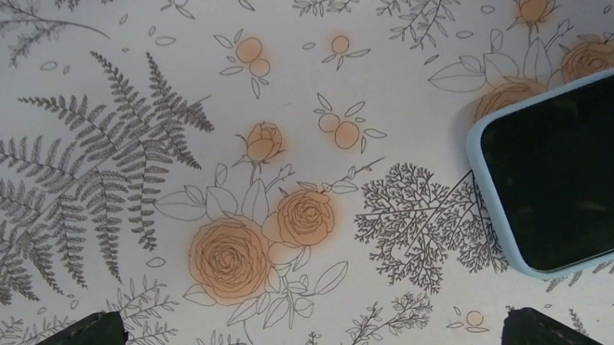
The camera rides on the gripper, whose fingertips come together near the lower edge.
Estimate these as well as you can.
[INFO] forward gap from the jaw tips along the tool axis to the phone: 9 centimeters
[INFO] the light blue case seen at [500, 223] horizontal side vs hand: right
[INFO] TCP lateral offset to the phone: right: 12 centimeters
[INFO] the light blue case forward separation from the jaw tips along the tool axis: 8 centimeters
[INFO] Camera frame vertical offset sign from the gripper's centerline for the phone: up
